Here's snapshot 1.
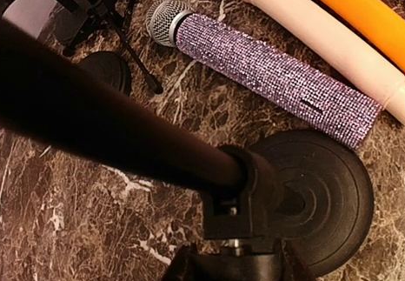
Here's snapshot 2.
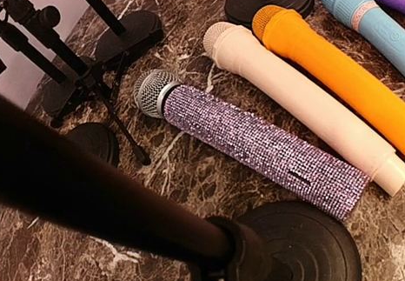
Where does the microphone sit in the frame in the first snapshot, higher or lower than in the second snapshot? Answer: higher
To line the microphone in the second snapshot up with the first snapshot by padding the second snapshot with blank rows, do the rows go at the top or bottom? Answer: bottom
